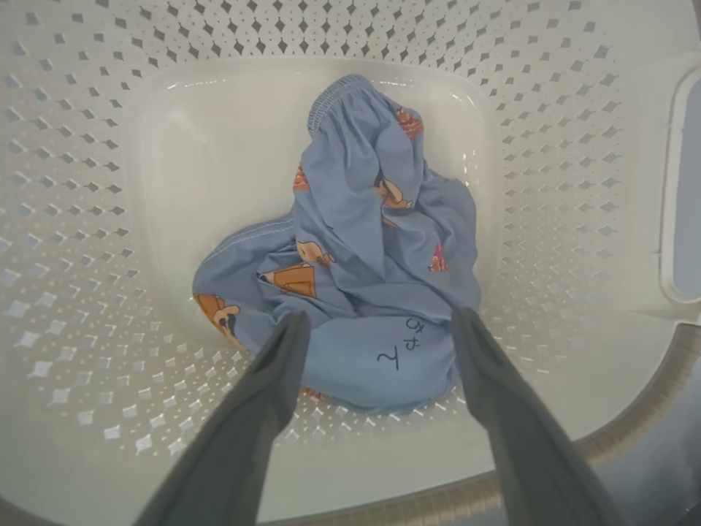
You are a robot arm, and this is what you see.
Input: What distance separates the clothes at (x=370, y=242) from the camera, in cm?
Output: It's about 22.2 cm away.
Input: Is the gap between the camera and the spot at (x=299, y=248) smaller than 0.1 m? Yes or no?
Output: no
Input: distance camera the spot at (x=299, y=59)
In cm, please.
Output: 21.1 cm or so.
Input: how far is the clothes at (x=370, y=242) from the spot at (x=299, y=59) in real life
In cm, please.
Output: About 11.6 cm.
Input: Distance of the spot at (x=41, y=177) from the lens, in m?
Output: About 0.198 m.
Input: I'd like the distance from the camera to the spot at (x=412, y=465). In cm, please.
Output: The camera is 14.9 cm from the spot at (x=412, y=465).
